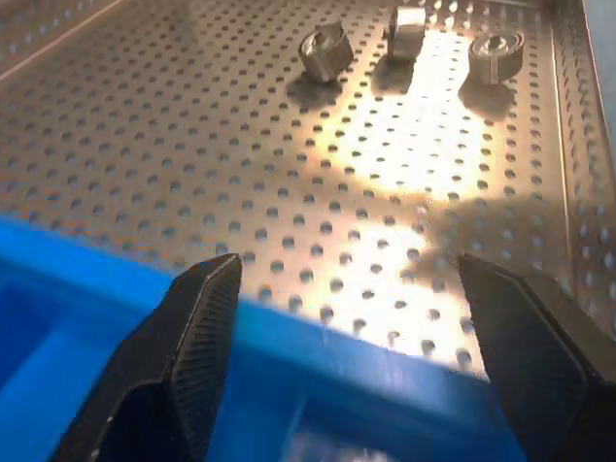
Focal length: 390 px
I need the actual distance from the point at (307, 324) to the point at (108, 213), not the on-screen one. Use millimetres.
159 millimetres
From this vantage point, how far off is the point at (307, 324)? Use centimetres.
10.1 centimetres
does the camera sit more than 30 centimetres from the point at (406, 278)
no
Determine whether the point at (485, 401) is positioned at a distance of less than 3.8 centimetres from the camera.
no
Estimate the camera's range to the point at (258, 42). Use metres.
0.316 metres
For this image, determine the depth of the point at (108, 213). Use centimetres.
21.0 centimetres
